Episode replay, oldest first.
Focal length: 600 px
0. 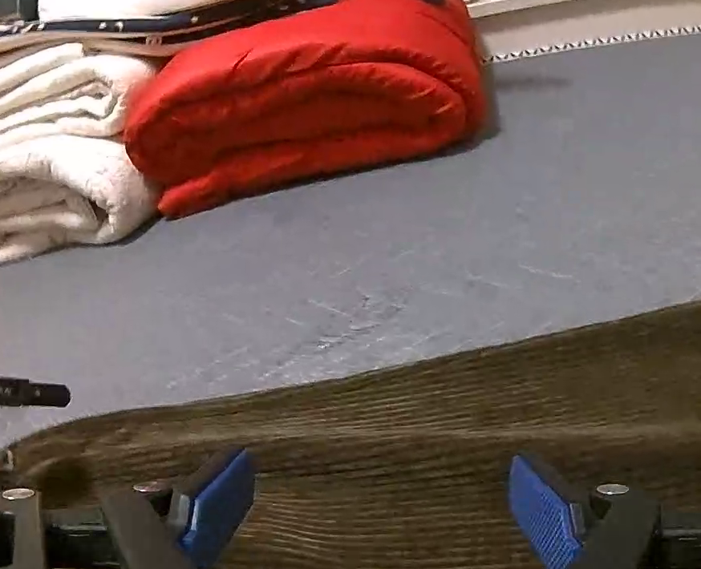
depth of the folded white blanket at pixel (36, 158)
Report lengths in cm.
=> 100.1 cm.
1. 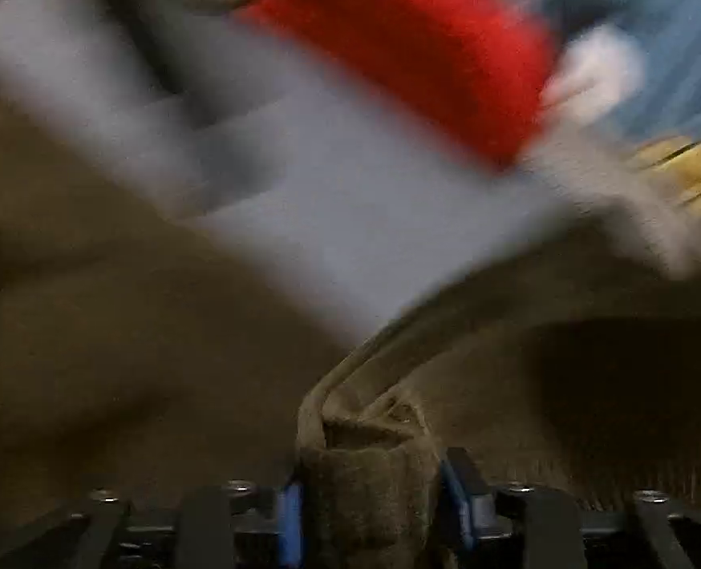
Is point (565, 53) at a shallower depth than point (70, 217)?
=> Nope.
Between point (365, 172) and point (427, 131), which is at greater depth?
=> Point (427, 131).
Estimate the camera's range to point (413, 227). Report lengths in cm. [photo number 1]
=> 60.0 cm.
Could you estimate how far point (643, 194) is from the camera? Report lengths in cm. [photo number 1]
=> 135.3 cm.
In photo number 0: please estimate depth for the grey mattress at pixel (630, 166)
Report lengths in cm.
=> 62.8 cm.
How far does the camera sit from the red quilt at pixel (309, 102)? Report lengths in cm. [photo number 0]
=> 84.8 cm.
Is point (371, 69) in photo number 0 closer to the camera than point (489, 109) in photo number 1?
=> Yep.
